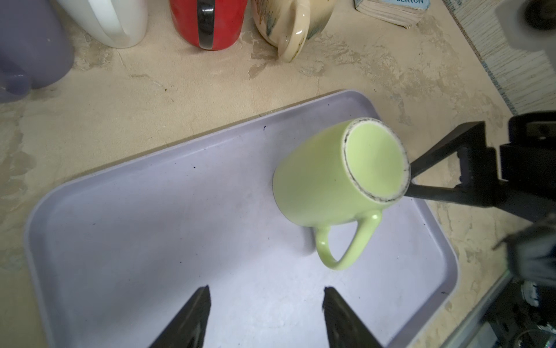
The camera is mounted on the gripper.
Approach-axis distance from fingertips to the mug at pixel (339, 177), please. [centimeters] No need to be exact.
5cm.
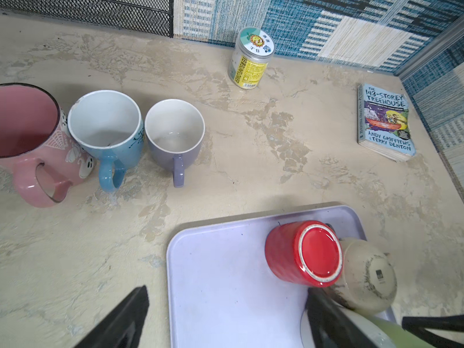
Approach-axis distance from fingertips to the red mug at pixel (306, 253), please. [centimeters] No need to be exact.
13cm.
